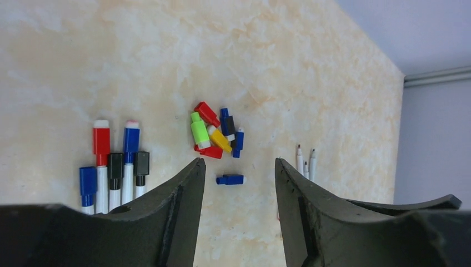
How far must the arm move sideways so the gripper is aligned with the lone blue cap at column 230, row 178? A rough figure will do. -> 0.01 m left
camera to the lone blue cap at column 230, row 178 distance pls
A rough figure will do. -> about 0.29 m
